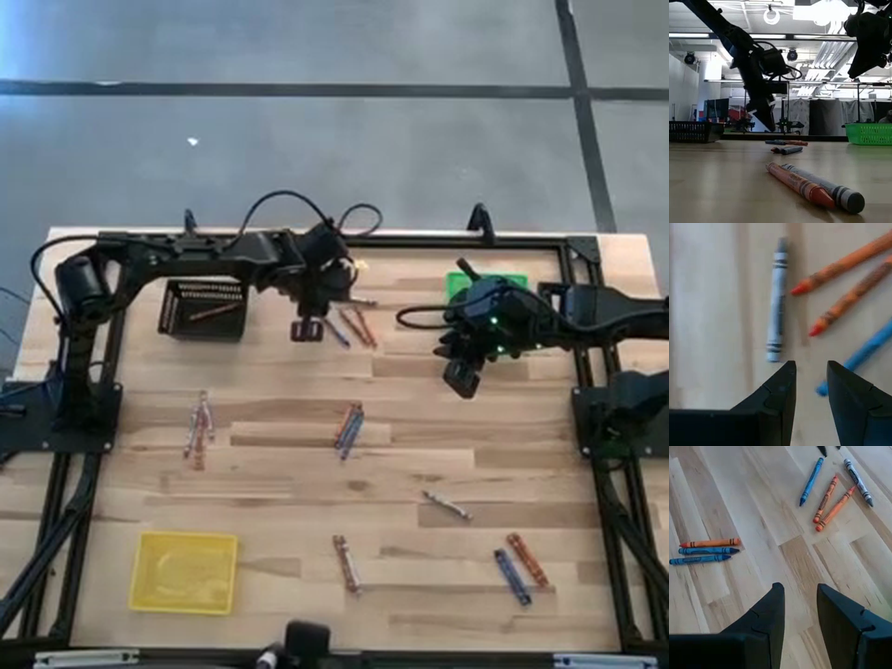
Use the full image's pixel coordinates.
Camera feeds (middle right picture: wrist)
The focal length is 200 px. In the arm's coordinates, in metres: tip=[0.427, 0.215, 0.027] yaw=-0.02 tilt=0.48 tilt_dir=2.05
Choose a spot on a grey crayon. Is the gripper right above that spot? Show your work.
Grey crayon: pixel (776, 301)
Going straight down, the gripper lands at: (821, 366)
Error right in the picture ~ -0.031 m
Error up in the picture ~ 0.046 m
Picture right, in the arm's axes = (cos(yaw), sin(yaw)) = (cos(-0.02), sin(-0.02)) = (1.000, -0.020)
Picture up, in the arm's axes = (-sin(yaw), cos(yaw)) = (0.020, 1.000)
Move = error right * picture right + error up * picture up = -0.031 * (1.000, -0.020) + 0.046 * (0.020, 1.000) = (-0.030, 0.047) m
Goal = tip + move = (0.427, 0.215) + (-0.030, 0.047) = (0.397, 0.262) m
Distance to move = sqrt((-0.030)**2 + 0.047**2) = 0.056 m
Lined up (within 0.02 m)? 0.056 >= 0.02, so no
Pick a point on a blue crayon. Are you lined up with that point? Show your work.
Blue crayon: pixel (877, 340)
Going straight down, the gripper lands at: (821, 366)
Error right in the picture ~ 0.037 m
Error up in the picture ~ 0.017 m
Picture right, in the arm's axes = (cos(yaw), sin(yaw)) = (cos(-0.02), sin(-0.02)) = (1.000, -0.020)
Picture up, in the arm's axes = (-sin(yaw), cos(yaw)) = (0.020, 1.000)
Move = error right * picture right + error up * picture up = 0.037 * (1.000, -0.020) + 0.017 * (0.020, 1.000) = (0.037, 0.016) m
Goal = tip + move = (0.427, 0.215) + (0.037, 0.016) = (0.464, 0.231) m
Distance to move = sqrt(0.037**2 + 0.016**2) = 0.040 m
Lined up (within 0.02 m)? 0.040 >= 0.02, so no
